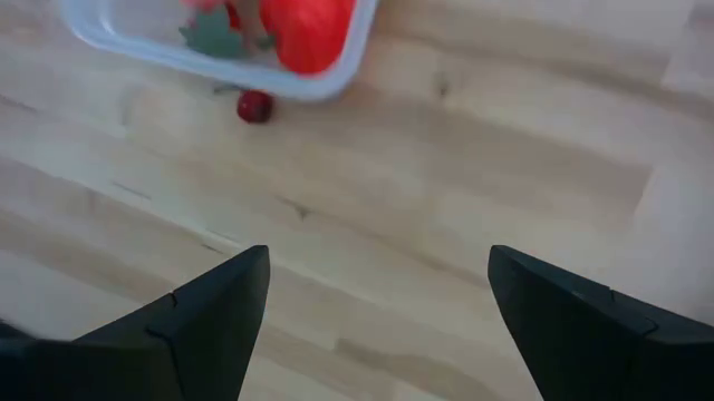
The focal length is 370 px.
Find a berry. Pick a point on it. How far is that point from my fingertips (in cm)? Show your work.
Where the fingertips would meet: pixel (390, 261), depth ≈ 10.9 cm
Berry: pixel (254, 107), depth ≈ 23.2 cm
Ahead = object depth - fingertip depth = 23.2 - 10.9 = 12.3 cm
Right of the fingertips ≈ -7.5 cm
Down from the fingertips ≈ -7.8 cm
Straight-line distance = √(ahead² + right² + down²) = √(12.3² + (-7.5)² + (-7.8)²) = 16.4 cm
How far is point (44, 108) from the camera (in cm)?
28.7
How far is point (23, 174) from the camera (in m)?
0.297
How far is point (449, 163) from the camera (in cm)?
22.4
